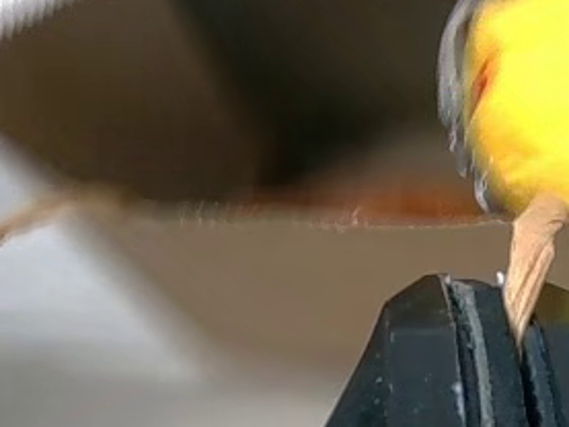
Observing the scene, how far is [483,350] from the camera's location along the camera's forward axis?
7.0cm

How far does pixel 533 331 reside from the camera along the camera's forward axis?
7.2 cm

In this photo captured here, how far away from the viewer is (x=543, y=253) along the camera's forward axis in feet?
0.282

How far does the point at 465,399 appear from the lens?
65mm

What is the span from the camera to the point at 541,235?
0.296ft
